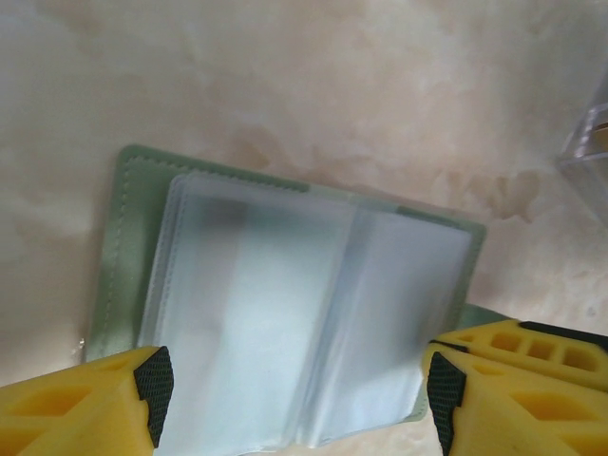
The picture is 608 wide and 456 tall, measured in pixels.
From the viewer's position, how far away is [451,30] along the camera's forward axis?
14.1cm

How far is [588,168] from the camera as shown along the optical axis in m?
0.220

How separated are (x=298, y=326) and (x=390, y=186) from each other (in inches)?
2.53

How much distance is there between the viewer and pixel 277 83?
113 millimetres

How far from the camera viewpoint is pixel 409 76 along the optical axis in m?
0.137

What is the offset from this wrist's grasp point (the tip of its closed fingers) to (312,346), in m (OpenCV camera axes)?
(0.005, 0.008, 0.045)

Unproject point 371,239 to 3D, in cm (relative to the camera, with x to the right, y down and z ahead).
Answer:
(2.8, 0.3, 13.9)

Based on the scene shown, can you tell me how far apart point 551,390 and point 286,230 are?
0.260 ft

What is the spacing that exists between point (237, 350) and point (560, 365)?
111 mm

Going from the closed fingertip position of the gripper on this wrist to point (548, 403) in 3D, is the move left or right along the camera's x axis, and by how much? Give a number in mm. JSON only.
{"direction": "right", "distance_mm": 47}

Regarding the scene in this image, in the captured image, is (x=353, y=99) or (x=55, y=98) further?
(x=353, y=99)

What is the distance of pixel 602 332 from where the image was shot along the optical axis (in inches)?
11.90

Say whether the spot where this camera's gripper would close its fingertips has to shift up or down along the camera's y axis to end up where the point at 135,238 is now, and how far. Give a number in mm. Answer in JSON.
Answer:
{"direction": "up", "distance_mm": 32}

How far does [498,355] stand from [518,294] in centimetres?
9.6

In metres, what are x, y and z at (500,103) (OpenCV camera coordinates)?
(0.091, -0.057, 0.166)

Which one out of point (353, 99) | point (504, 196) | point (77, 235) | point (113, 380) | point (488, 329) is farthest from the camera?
point (504, 196)

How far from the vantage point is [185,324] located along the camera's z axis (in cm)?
11.3

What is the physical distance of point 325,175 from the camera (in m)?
0.130

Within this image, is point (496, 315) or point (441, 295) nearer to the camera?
point (441, 295)

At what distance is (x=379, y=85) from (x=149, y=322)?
0.109 metres

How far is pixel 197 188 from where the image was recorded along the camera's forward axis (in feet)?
0.347

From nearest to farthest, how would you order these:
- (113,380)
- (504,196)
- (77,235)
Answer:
(113,380) < (77,235) < (504,196)

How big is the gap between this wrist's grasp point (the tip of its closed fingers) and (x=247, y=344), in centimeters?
3.6

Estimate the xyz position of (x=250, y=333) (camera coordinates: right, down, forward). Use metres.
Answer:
(-0.016, 0.034, 0.124)

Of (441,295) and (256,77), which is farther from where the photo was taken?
(441,295)

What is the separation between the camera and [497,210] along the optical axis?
18.6 cm

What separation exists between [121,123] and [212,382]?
0.273 ft
